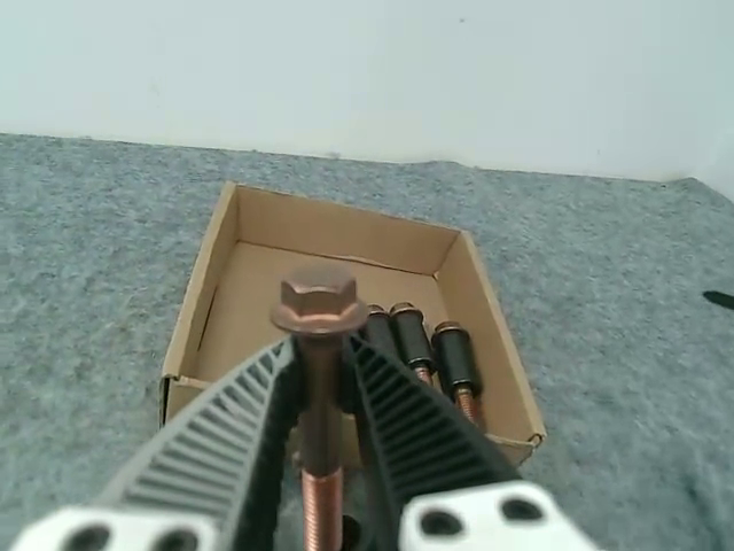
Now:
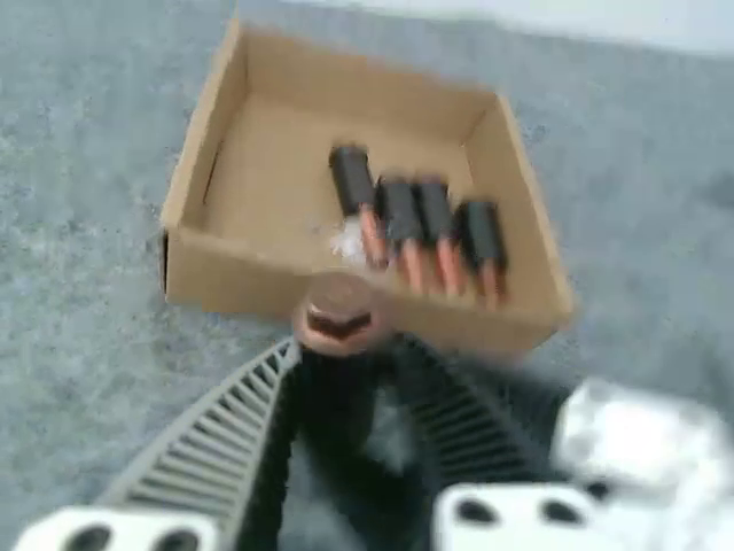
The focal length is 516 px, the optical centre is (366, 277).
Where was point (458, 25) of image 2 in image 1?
[425, 168]
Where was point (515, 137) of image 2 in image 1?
[478, 268]
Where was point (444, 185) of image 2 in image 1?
[419, 315]
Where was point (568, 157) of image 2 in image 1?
[532, 279]
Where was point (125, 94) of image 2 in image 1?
[130, 250]
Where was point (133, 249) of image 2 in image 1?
[133, 395]
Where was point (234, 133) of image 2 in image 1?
[227, 279]
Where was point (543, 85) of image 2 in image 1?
[504, 215]
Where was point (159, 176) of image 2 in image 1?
[159, 322]
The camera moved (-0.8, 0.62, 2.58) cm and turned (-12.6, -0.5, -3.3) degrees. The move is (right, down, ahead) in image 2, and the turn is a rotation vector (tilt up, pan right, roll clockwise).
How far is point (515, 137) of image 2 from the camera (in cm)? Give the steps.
In image 1: (478, 268)
Lens distortion: small
Without the rotation = (478, 268) rotated by (12.6, 0.5, 3.3) degrees = (490, 159)
Disparity in x = 490 - 515 = -25 px
Pixels from centre = 490 - 366 = 124 px
Depth = (focal length * move right - pixels from centre * move ahead) / disparity = (516 * (-0.8) - 124 * 2.58) / (-25) = (-412.8 - 319.92) / (-25) = -732.72 / (-25) = 29.3 cm
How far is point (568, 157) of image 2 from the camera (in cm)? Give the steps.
In image 1: (532, 279)
Lens distortion: small
Without the rotation = (532, 279) rotated by (12.6, 0.5, 3.3) degrees = (544, 174)
Disparity in x = 544 - 568 = -24 px
Pixels from centre = 544 - 366 = 178 px
Depth = (focal length * move right - pixels from centre * move ahead) / disparity = (516 * (-0.8) - 178 * 2.58) / (-24) = (-412.8 - 459.24) / (-24) = -872.04 / (-24) = 36.3 cm
